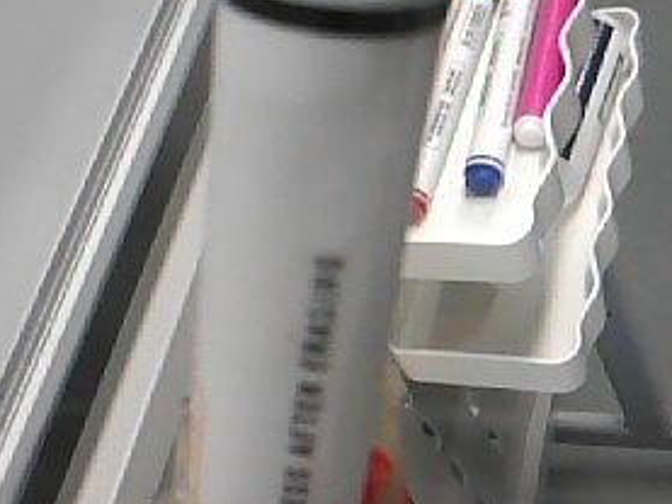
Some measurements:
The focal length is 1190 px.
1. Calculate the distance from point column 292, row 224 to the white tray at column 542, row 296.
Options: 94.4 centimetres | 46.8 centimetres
46.8 centimetres
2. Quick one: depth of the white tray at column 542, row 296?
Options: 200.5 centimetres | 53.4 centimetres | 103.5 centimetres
53.4 centimetres
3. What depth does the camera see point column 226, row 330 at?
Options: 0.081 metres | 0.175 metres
0.081 metres
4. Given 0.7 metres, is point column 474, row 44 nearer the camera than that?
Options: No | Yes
Yes
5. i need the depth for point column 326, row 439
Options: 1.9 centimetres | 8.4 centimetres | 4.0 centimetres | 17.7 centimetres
8.4 centimetres
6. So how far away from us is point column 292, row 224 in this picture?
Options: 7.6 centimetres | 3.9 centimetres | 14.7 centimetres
7.6 centimetres
